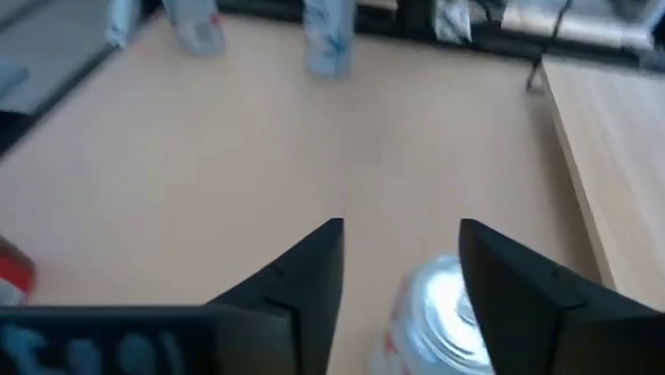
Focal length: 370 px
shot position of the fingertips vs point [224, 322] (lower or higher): higher
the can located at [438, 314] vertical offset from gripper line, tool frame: 2 inches down
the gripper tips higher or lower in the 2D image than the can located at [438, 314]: higher
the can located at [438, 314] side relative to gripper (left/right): right
